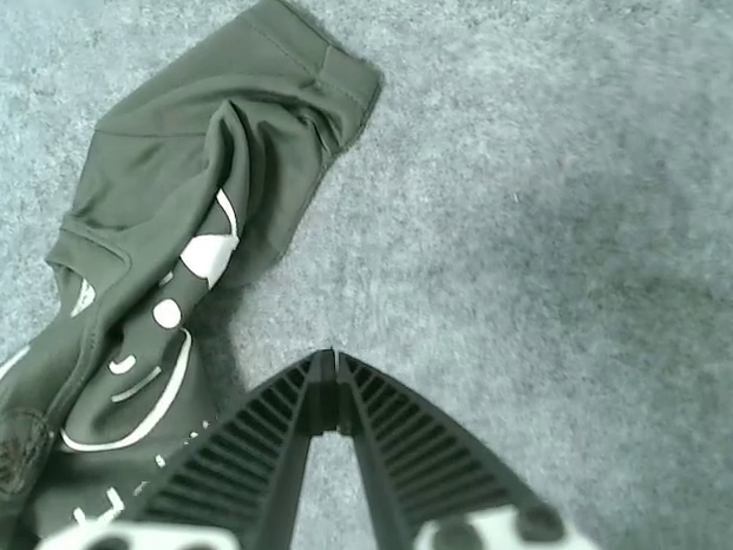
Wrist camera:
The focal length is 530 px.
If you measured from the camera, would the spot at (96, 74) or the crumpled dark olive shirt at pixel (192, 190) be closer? The crumpled dark olive shirt at pixel (192, 190)
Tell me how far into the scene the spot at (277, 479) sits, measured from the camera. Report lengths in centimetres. Around 9.0 cm
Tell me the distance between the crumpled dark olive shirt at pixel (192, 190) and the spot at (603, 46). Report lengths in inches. Around 7.5 in
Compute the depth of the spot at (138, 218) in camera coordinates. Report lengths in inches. Around 10.3 in
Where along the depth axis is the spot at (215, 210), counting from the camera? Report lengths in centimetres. Around 21.8 cm
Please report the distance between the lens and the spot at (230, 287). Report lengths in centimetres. Around 25.3 cm
